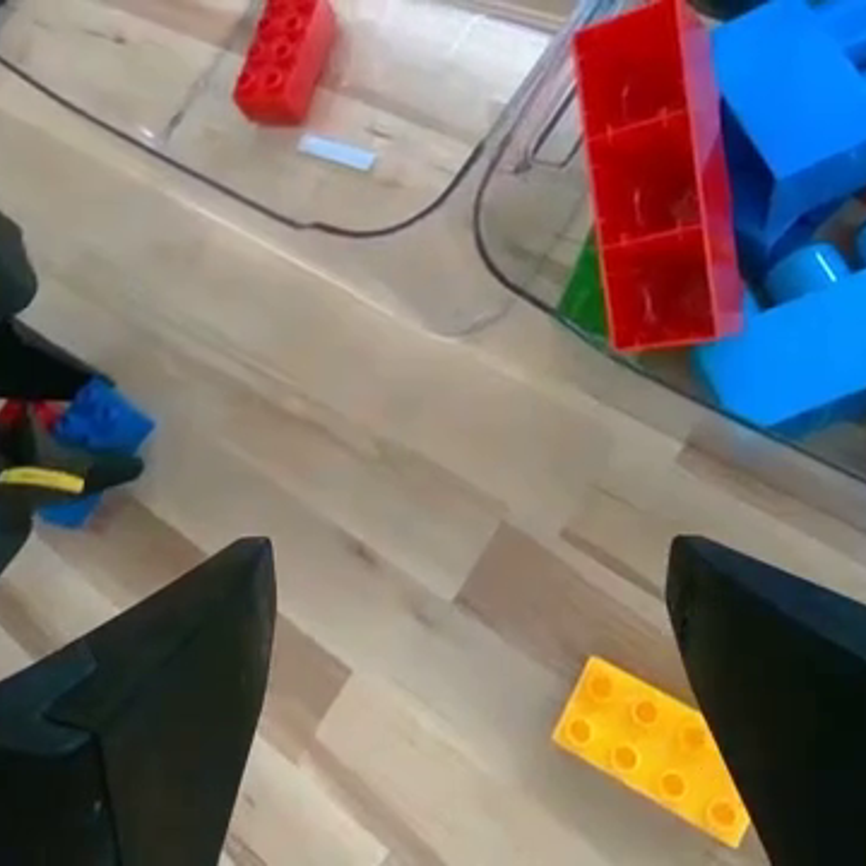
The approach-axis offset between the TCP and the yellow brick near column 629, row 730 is 0.114 metres.
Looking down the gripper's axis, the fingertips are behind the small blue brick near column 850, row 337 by 0.153 metres.
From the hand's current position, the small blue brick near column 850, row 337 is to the right.
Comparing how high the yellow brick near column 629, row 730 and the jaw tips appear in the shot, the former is lower.
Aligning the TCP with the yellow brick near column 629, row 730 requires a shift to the right.
